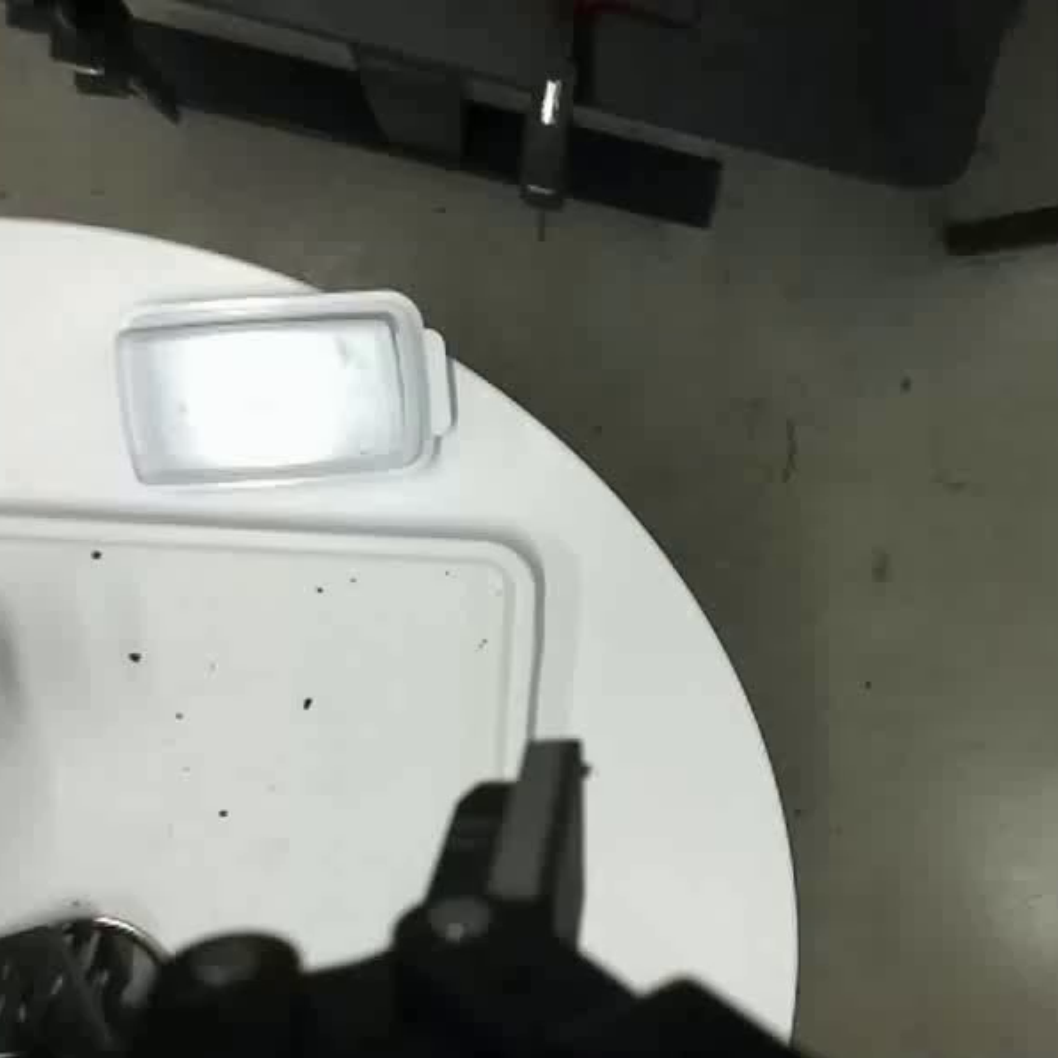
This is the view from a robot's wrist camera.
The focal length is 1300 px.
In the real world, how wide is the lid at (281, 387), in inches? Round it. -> around 4in
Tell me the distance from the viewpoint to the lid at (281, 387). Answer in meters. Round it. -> around 0.69m
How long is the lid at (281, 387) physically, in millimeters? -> around 168mm
